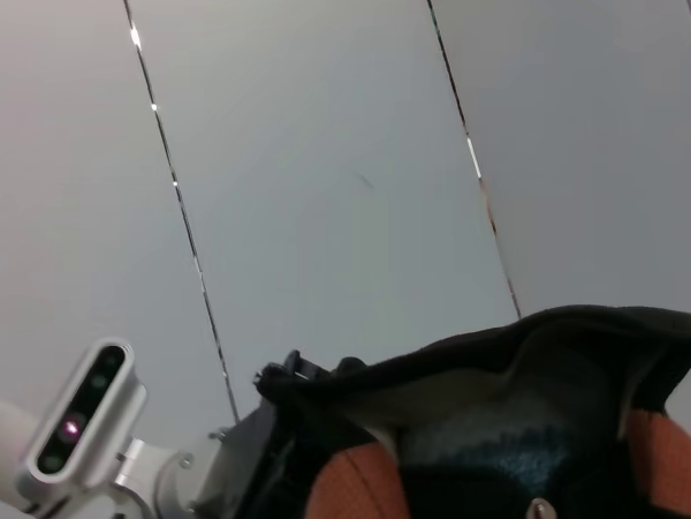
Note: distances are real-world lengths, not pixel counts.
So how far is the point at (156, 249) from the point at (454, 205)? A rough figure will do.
Roughly 0.40 metres.
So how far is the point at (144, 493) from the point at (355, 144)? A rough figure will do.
Roughly 0.61 metres.
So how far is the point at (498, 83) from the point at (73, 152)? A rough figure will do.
Roughly 0.52 metres.
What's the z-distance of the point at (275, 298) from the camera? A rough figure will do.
Roughly 0.87 metres.
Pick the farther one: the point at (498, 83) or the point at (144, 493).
The point at (498, 83).
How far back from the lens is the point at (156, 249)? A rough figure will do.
Roughly 0.83 metres.
